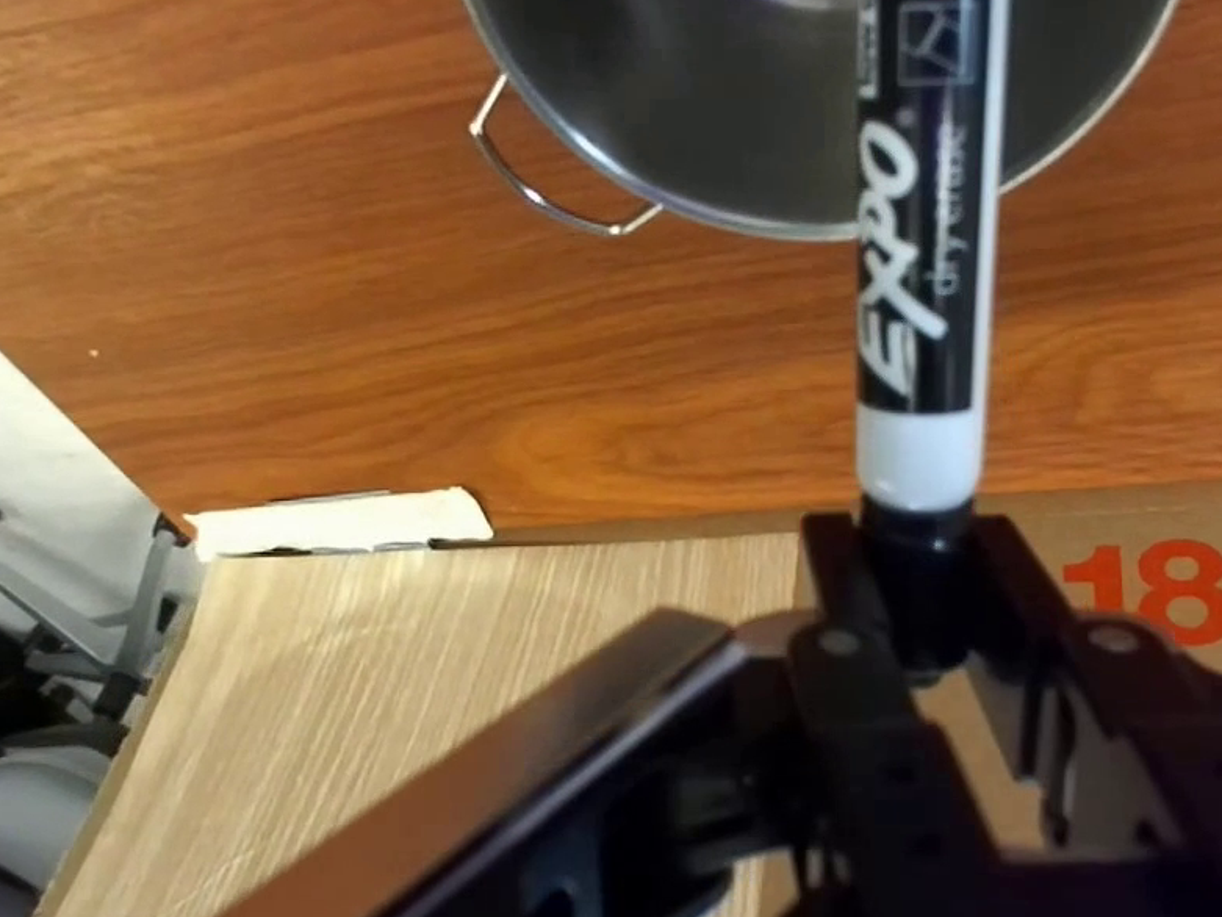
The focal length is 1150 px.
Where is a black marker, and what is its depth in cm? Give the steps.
Location: (920, 258)
Opposite edges: (859, 286), (992, 287)
Size in pixels = sqrt((992 - 859)**2 + (287 - 286)**2) = 133 px
Real size ~ 1.6 cm
Depth = focal length * real size / size in pixels = 1150 * 1.6 / 133 = 13.8 cm
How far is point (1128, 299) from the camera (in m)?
0.265
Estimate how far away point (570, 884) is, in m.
0.104
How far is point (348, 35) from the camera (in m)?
0.248
